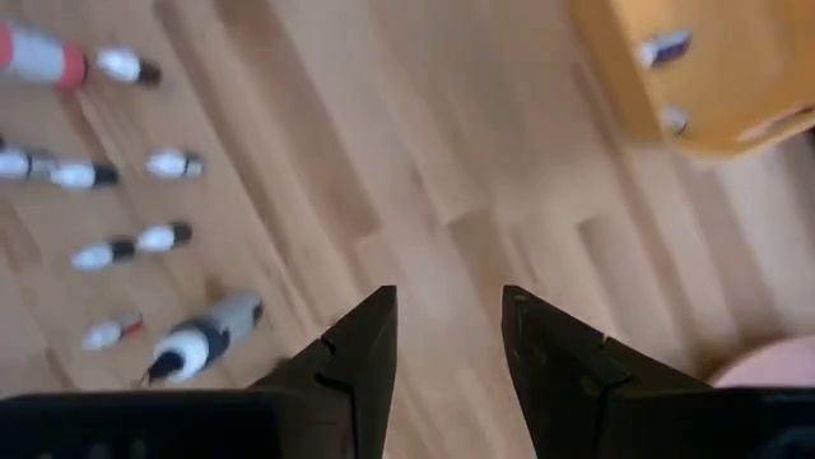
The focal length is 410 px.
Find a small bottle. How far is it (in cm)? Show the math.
Position in the image: (201, 337)
Opposite edges: (188, 320), (217, 359)
Apparent span = sqrt((217 - 188)^2 + (359 - 320)^2) = 49 px
Physical span ≈ 3.1 cm
Distance from the camera = focal length * physical span / apparent span = 410 * 3.1 / 49 = 25.9 cm
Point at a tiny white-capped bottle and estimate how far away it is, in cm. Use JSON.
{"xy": [173, 165], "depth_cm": 29.6}
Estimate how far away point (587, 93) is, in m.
0.308
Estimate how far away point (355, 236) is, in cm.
33.0
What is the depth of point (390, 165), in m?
0.320
